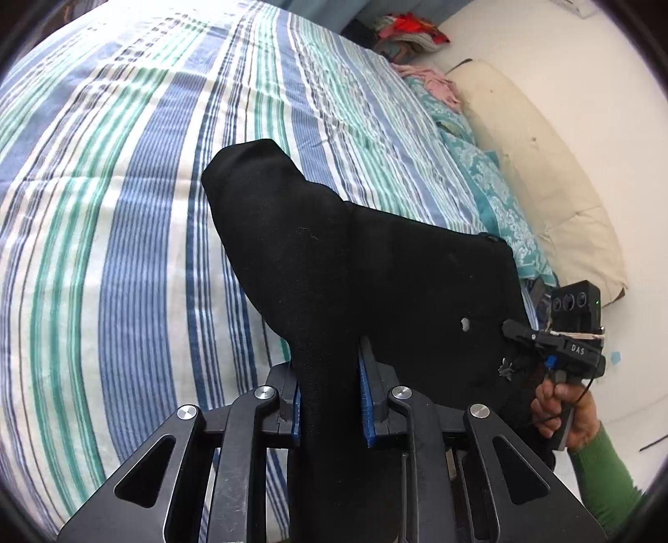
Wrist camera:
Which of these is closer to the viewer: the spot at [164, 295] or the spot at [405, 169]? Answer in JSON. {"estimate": "spot at [164, 295]"}
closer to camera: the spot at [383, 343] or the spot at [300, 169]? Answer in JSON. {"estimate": "spot at [383, 343]"}
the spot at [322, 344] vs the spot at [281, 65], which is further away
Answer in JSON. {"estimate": "spot at [281, 65]"}
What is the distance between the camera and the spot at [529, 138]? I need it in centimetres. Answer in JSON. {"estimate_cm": 85.8}
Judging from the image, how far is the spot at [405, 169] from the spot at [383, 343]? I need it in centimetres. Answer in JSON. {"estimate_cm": 51.0}
